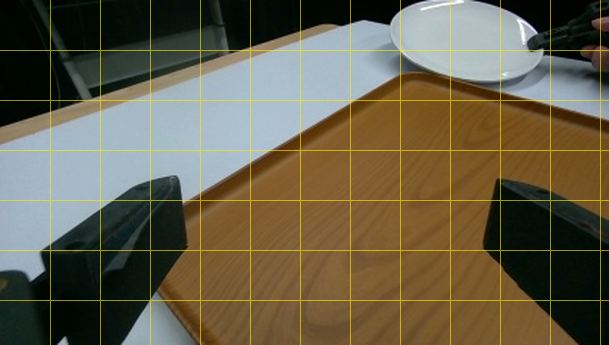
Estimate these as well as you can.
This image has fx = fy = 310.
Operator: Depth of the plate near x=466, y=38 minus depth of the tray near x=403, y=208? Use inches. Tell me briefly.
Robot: About 8.9 in further away.
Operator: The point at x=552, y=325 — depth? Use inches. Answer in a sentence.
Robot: Its depth is about 6.5 in.
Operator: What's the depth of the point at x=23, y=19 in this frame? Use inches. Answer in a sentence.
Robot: It's 49.7 in away.
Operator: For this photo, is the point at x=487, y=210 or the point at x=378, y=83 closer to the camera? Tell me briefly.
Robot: Looks like the point at x=487, y=210.
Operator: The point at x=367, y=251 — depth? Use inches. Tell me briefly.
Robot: 8.1 in.
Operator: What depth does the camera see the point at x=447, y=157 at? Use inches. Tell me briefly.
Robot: Somewhere near 11.0 in.
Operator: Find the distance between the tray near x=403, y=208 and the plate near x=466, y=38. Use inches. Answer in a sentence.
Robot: It comes to 14.2 in.
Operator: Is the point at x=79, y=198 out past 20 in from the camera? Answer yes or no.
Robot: No.
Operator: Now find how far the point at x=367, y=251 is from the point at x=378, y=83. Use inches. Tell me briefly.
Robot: Around 10.8 in, point to point.
